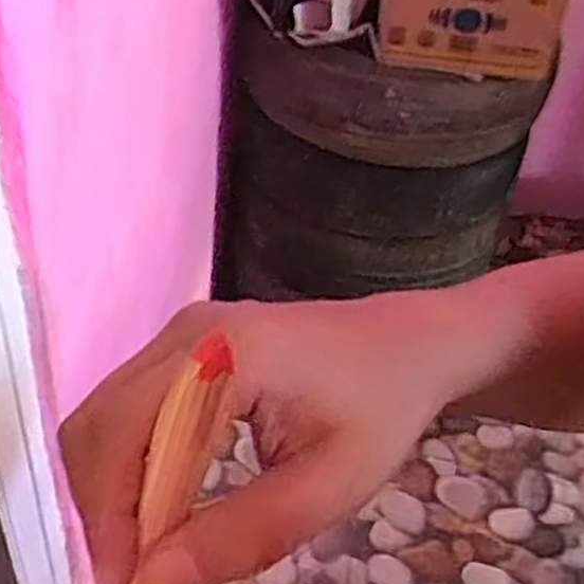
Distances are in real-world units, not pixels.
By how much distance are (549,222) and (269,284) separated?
0.843 metres

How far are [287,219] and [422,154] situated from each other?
0.288m

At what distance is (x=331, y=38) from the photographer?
145.0 centimetres

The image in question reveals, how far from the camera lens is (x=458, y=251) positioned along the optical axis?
5.897ft

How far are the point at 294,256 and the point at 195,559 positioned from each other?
4.825 ft

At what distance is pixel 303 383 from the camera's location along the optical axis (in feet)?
0.811

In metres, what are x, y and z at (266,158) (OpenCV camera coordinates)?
(-0.050, -0.253, 1.580)

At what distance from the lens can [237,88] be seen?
1.491 m

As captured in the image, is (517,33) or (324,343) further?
(517,33)

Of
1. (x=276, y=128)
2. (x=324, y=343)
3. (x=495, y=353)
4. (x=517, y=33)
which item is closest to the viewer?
(x=324, y=343)

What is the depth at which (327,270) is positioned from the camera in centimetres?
174.3

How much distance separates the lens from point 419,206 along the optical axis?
1.665 meters

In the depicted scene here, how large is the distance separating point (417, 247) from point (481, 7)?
522 millimetres

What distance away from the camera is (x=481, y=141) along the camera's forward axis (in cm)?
153.7

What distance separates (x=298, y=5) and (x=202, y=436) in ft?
4.255

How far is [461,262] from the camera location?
5.996ft

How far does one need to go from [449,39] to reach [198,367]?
4.302ft

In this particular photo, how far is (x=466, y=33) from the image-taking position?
1414 millimetres

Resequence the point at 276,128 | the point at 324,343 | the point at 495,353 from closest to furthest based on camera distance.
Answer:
the point at 324,343
the point at 495,353
the point at 276,128

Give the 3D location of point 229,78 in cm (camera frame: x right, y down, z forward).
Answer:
(-11.2, -38.0, 148.0)

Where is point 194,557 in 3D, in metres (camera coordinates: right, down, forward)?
(-0.027, 0.073, 0.233)

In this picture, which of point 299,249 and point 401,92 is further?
point 299,249
